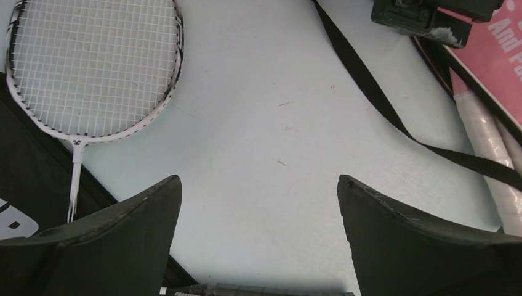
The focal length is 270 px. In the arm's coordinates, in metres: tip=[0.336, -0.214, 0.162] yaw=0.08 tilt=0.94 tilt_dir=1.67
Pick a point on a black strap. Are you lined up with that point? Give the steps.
Black strap: pixel (488, 168)
Where the gripper would land, going straight down: (263, 172)
Gap right in the image: about 0.232 m
Gap up in the image: about 0.005 m
Image right, in the arm's axes = (cos(yaw), sin(yaw)) = (cos(0.08), sin(0.08)) = (0.997, 0.080)
Image up, in the arm's axes = (-sin(yaw), cos(yaw)) = (-0.080, 0.997)
Move = gap right * image right + gap up * image up = 0.232 * (0.997, 0.080) + 0.005 * (-0.080, 0.997) = (0.231, 0.024) m
New position = tip + move = (0.336, -0.214) + (0.231, 0.024) = (0.567, -0.190) m
Distance to move = sqrt(0.231^2 + 0.024^2) = 0.232 m
Lined up (within 0.02 m)? 0.232 >= 0.02, so no
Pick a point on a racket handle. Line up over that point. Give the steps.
Racket handle: pixel (79, 148)
Where the gripper would land, going straight down: (263, 172)
Gap right in the image: about -0.207 m
Gap up in the image: about 0.028 m
Image right, in the arm's axes = (cos(yaw), sin(yaw)) = (cos(0.08), sin(0.08)) = (0.997, 0.080)
Image up, in the arm's axes = (-sin(yaw), cos(yaw)) = (-0.080, 0.997)
Move = gap right * image right + gap up * image up = -0.207 * (0.997, 0.080) + 0.028 * (-0.080, 0.997) = (-0.209, 0.011) m
New position = tip + move = (0.336, -0.214) + (-0.209, 0.011) = (0.127, -0.203) m
Distance to move = sqrt((-0.209)^2 + 0.011^2) = 0.209 m
Lined up before the move (within 0.02 m)? 0.209 >= 0.02, so no
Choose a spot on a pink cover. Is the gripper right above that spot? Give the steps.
Pink cover: pixel (490, 55)
Where the gripper would land, going straight down: (263, 172)
Gap right in the image: about 0.225 m
Gap up in the image: about 0.116 m
Image right, in the arm's axes = (cos(yaw), sin(yaw)) = (cos(0.08), sin(0.08)) = (0.997, 0.080)
Image up, in the arm's axes = (-sin(yaw), cos(yaw)) = (-0.080, 0.997)
Move = gap right * image right + gap up * image up = 0.225 * (0.997, 0.080) + 0.116 * (-0.080, 0.997) = (0.215, 0.134) m
New position = tip + move = (0.336, -0.214) + (0.215, 0.134) = (0.551, -0.080) m
Distance to move = sqrt(0.215^2 + 0.134^2) = 0.253 m
Lined up (within 0.02 m)? 0.253 >= 0.02, so no
